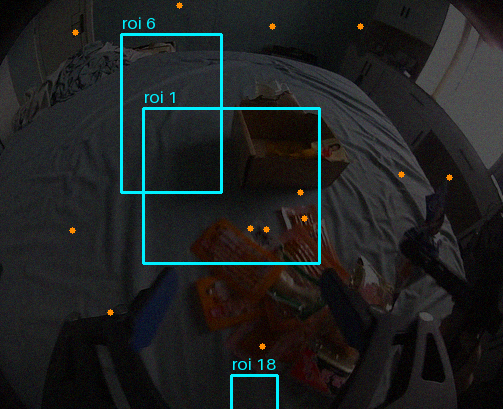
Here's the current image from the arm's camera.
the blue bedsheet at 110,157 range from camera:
28.8 cm
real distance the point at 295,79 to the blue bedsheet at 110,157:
68.0 cm
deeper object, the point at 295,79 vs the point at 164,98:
the point at 295,79
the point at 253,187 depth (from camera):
30.4 cm
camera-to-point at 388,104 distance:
100.4 cm
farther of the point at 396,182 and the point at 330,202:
the point at 396,182
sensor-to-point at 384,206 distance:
35.8 cm
